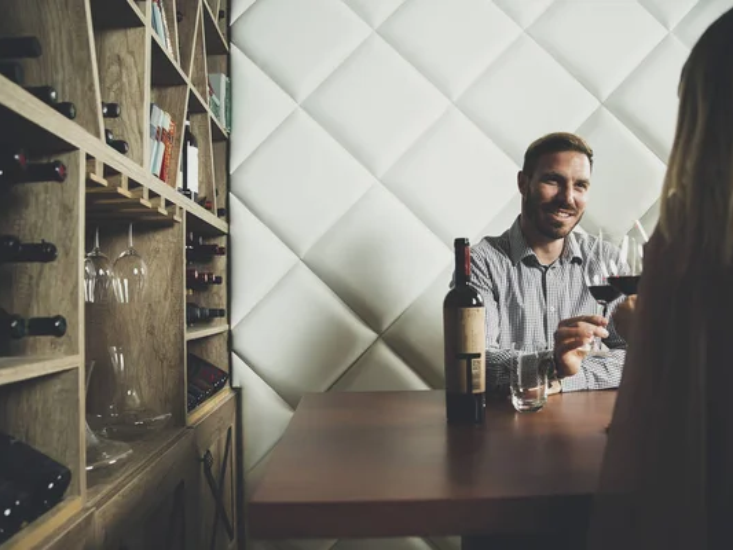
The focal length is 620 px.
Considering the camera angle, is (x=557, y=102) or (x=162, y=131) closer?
(x=162, y=131)

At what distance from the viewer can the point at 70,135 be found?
37.8 inches

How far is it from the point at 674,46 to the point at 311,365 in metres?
1.77

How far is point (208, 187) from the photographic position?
2.11 metres

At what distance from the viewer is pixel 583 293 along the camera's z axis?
6.28 ft

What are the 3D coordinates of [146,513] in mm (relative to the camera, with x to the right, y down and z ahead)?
(-435, 471, 1220)

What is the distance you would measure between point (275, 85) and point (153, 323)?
1.06 metres

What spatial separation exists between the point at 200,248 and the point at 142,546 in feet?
3.21

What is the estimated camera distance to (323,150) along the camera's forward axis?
7.31 ft

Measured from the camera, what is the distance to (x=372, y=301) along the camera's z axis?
7.28ft

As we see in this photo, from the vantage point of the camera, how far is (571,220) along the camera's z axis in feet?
6.30

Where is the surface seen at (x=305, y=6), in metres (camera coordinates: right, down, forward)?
(-0.22, -0.98, 2.26)

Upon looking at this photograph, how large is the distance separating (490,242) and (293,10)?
113 cm

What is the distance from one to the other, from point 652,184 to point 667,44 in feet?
1.73

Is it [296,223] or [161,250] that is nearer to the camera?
[161,250]

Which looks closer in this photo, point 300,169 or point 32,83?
point 32,83

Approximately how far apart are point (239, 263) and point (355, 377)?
581 mm

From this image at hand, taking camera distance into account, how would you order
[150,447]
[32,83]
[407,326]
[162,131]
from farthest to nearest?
[407,326]
[162,131]
[150,447]
[32,83]

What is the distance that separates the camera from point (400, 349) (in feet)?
7.26

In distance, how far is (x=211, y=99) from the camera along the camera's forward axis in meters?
2.09

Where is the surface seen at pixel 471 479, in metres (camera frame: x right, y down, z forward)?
(0.12, 0.23, 0.71)

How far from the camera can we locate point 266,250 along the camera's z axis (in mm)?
2228

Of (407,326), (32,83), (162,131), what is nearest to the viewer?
(32,83)
